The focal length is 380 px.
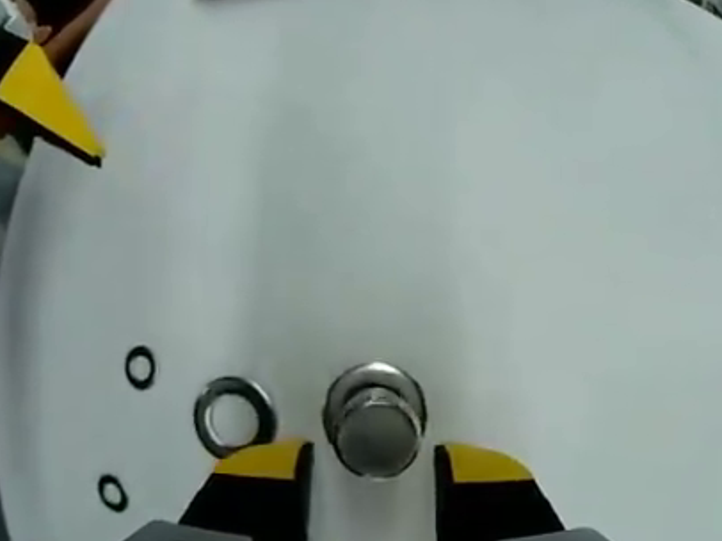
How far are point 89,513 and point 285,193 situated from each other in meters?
0.189

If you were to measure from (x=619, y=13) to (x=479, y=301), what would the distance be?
11.76 inches

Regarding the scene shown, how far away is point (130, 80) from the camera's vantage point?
19.5 centimetres

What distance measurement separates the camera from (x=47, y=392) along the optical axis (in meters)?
0.139

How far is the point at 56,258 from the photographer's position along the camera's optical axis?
16.0 cm

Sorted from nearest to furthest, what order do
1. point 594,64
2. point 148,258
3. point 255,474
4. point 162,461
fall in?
1. point 255,474
2. point 162,461
3. point 148,258
4. point 594,64

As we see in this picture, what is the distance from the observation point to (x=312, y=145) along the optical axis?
0.169 m

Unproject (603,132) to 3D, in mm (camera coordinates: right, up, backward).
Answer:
(135, 78, -168)

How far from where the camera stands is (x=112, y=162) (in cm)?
17.5

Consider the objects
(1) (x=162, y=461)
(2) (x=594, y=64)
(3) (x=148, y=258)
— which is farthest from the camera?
(2) (x=594, y=64)

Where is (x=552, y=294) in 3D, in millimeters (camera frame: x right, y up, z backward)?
(81, -10, -145)

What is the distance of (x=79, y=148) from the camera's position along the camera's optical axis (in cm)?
8.2

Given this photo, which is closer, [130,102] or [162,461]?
[162,461]

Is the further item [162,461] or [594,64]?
[594,64]

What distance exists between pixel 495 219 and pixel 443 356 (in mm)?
63

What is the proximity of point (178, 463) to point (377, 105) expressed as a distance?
7.42 inches

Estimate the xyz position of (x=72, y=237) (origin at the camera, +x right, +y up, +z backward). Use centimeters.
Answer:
(-15.9, 2.0, -16.3)

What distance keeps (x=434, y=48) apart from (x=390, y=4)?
54 mm

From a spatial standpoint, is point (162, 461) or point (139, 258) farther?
point (139, 258)

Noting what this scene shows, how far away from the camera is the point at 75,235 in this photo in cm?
16.3

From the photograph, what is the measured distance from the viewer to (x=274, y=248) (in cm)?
15.5

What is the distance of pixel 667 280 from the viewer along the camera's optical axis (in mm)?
144

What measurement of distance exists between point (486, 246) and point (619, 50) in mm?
207
